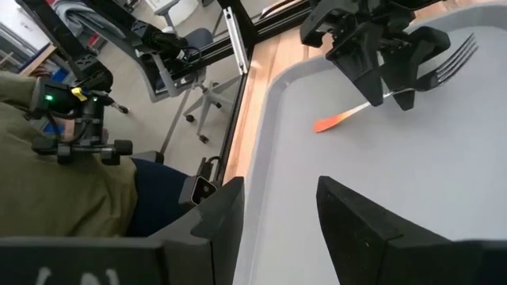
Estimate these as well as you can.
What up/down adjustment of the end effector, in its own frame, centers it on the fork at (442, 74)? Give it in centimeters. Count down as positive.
-2.8
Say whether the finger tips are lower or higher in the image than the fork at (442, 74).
Lower.
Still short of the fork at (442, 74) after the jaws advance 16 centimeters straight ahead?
Yes.
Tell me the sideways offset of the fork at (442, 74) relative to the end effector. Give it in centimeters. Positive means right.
20.5
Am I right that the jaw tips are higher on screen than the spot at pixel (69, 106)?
No.
